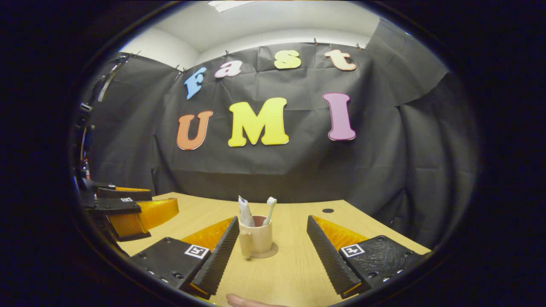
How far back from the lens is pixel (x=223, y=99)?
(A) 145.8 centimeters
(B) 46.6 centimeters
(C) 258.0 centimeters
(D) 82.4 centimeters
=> D
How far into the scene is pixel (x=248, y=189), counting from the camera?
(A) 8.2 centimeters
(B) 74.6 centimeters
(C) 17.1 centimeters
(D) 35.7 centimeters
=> B
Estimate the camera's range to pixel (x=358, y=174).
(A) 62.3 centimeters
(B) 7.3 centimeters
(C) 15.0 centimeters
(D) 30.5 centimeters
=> A
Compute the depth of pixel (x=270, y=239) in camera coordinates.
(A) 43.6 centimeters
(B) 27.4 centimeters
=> B
